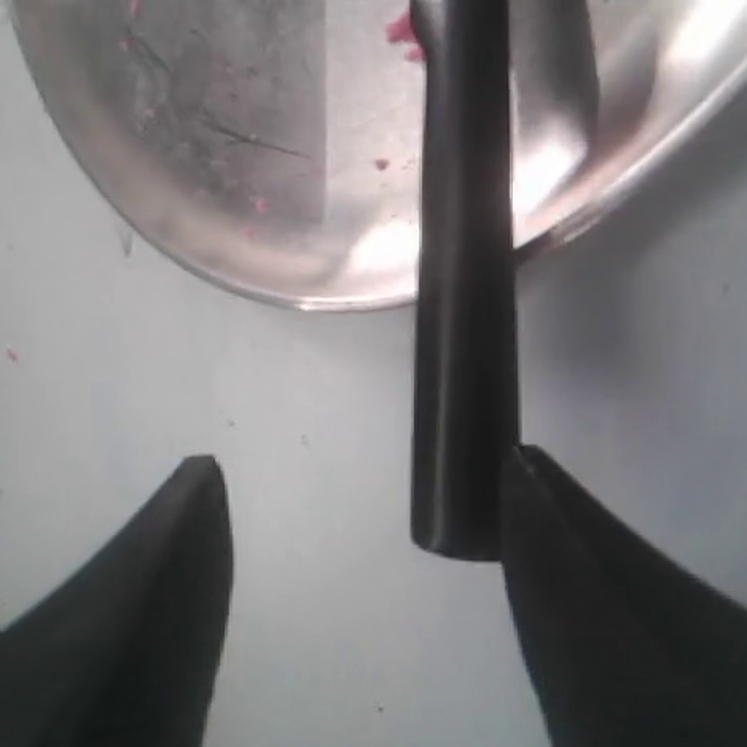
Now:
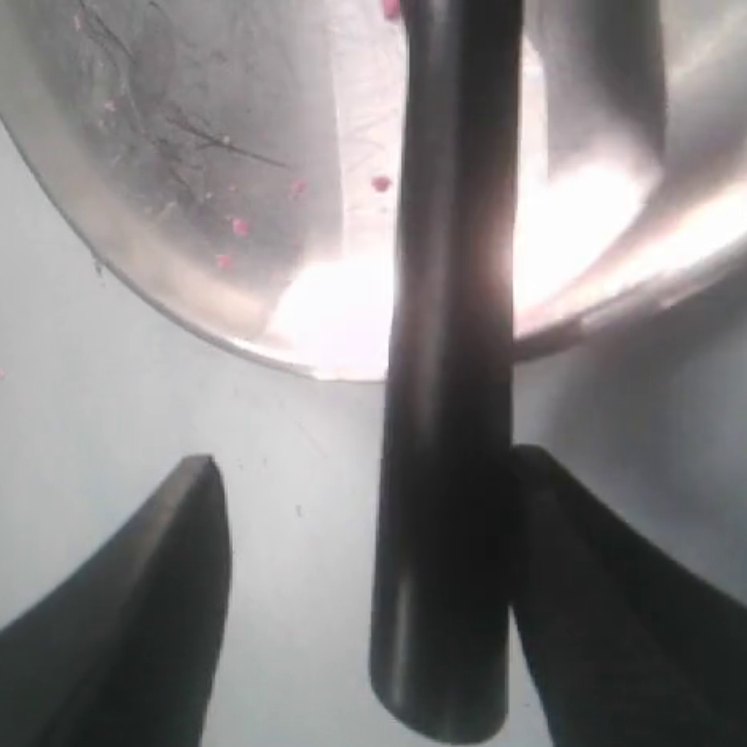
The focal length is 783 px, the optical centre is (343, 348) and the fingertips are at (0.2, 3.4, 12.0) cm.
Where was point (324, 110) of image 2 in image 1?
[336, 112]
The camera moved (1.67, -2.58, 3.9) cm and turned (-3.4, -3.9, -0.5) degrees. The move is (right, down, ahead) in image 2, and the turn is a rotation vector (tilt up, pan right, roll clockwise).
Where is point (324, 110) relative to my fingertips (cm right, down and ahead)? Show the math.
Match in image 1: (336, 112)
Lens distortion: small
Without the rotation = (336, 112) rotated by (3.4, 3.9, 0.5) degrees = (392, 60)
Shift in x = 392 − 324 = 68 px
Pixels from centre = 392 − 343 = 49 px
Depth = (focal length × move right − pixels from centre × move ahead) ÷ shift = (783 × 1.67 − 49 × 3.9) ÷ 68 = (1307.61 − 191.1) ÷ 68 = 1116.51 ÷ 68 = 16.4 cm
Right of the camera = (x − centre x) × depth ÷ focal length = (324 − 343) × 16.4 ÷ 783 = -0.4 cm
Down from the camera = (y − centre y) × depth ÷ focal length = (110 − 348) × 16.4 ÷ 783 = -5.0 cm
Offset = (right, down, depth) − fingertips = (-0.4, -5.0, 16.4) − (0.2, 3.4, 12.0) = (-0.6, -8.4, 4.4) cm
Would closing now pinch that exact spot? no
